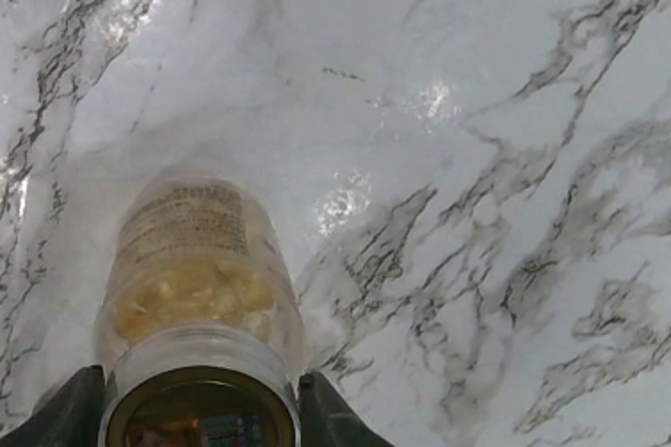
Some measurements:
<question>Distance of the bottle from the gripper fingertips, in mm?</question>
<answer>16</answer>
